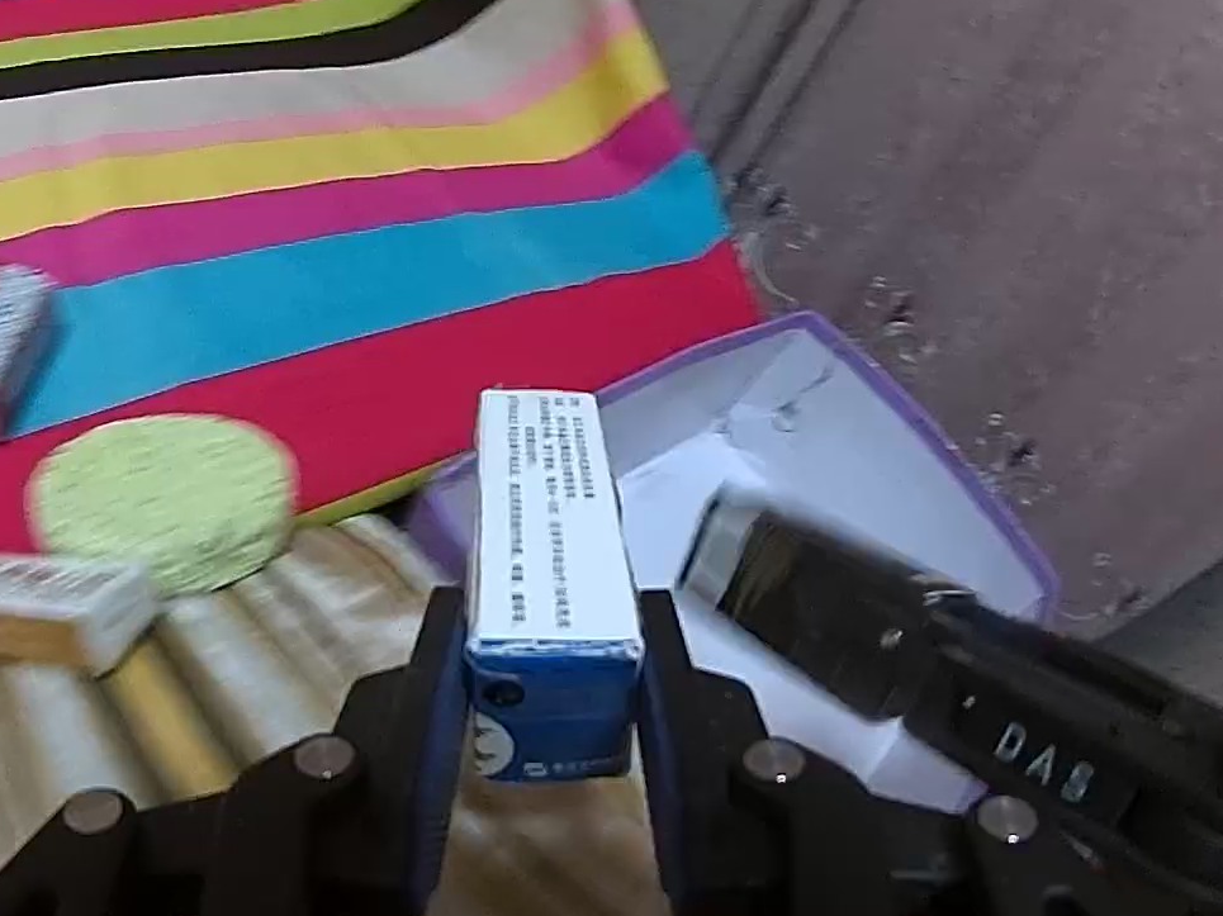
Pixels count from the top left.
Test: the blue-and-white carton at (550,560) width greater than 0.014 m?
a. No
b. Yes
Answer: b. Yes
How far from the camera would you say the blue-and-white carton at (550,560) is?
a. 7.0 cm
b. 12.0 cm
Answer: b. 12.0 cm
